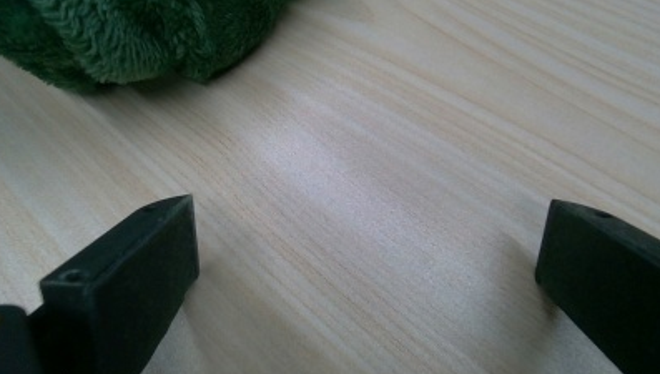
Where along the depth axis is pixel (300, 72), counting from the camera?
~0.131 meters.
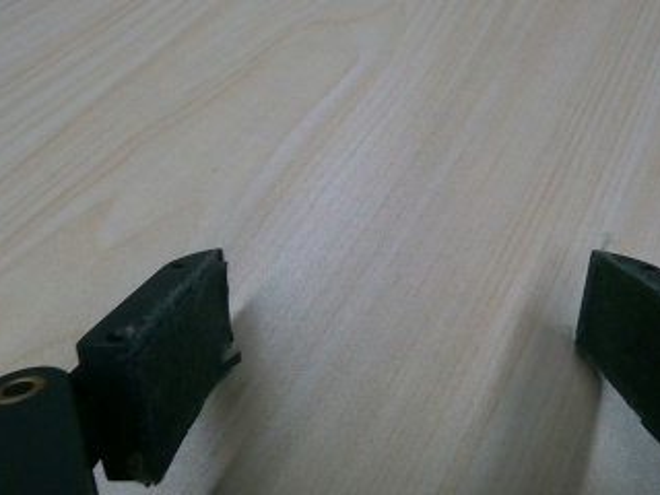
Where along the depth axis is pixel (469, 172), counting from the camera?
~0.123 meters.
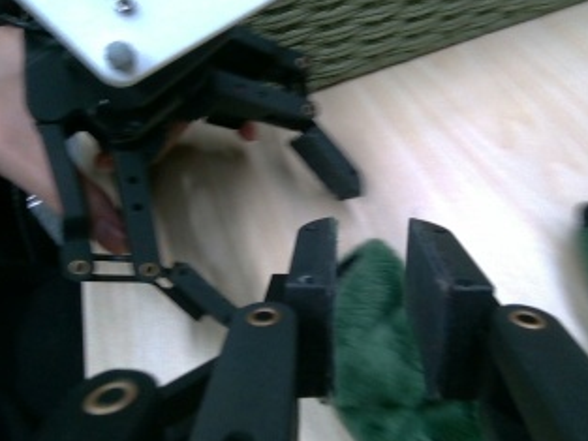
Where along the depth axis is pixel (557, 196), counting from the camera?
~0.190 meters.
